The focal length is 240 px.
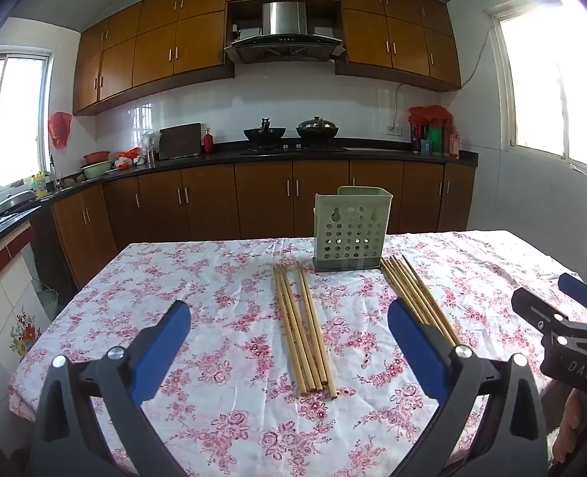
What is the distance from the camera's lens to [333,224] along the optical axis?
0.386 metres

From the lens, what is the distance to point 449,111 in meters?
1.680

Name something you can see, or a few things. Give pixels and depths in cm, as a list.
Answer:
- pale green perforated utensil holder (350, 232): 39.6 cm

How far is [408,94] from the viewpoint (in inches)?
69.31

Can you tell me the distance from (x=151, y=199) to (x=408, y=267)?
65.30 inches

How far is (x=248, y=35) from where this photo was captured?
1.484 m

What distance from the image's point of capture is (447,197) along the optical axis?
1581 millimetres

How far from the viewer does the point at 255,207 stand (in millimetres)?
1552

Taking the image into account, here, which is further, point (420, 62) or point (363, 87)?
point (363, 87)

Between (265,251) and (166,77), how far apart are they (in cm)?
174.3

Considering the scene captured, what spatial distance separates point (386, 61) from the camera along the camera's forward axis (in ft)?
4.413

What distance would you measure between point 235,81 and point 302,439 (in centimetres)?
221.2

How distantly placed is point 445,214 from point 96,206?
274.2 cm

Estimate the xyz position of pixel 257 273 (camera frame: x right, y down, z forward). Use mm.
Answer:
(-65, 62, 420)

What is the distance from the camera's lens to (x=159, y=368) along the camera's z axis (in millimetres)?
74

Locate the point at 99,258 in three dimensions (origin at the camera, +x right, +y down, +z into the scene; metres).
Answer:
(-1.474, 0.152, 1.361)

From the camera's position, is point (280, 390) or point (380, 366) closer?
point (280, 390)

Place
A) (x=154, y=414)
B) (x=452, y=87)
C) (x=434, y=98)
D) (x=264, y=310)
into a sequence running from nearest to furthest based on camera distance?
(x=154, y=414) → (x=264, y=310) → (x=452, y=87) → (x=434, y=98)
